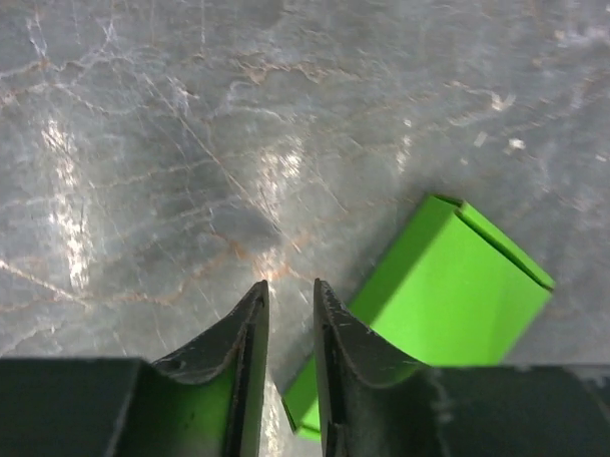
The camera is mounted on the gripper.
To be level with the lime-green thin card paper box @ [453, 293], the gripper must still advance 1.6 cm.
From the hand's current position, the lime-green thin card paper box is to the right.
